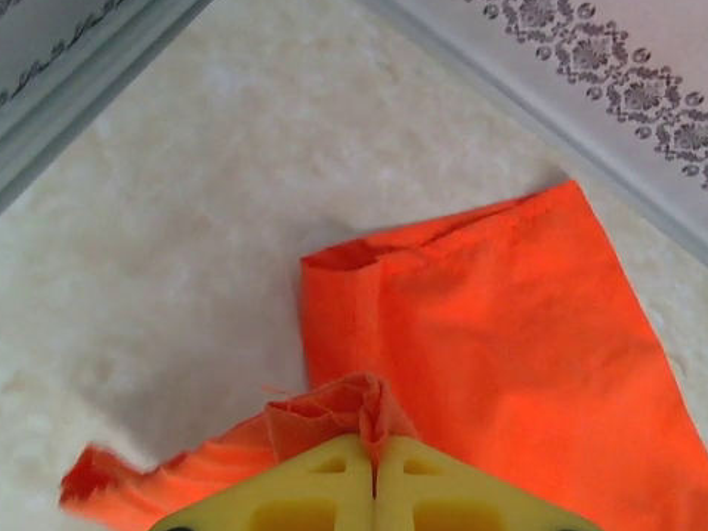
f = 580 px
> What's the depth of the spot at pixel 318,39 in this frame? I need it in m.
Its depth is about 0.486 m.
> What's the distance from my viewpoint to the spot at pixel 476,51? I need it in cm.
Roughly 53.8 cm from the viewpoint.
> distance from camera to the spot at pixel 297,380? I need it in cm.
39.8 cm from the camera.
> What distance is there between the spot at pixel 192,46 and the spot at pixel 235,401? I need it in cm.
It comes to 26.8 cm.
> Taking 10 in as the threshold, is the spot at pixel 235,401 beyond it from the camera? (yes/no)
yes
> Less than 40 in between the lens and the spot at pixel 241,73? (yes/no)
yes
